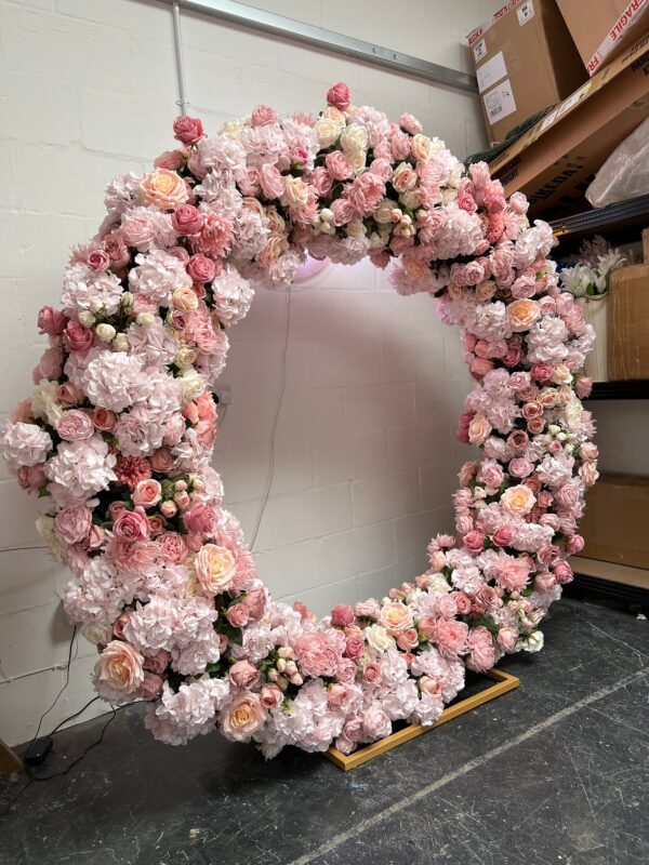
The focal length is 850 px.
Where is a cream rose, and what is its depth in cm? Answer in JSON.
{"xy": [118, 669], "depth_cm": 187.7}
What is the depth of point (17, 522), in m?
2.356
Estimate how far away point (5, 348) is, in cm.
232.3
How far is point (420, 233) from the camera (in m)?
2.370
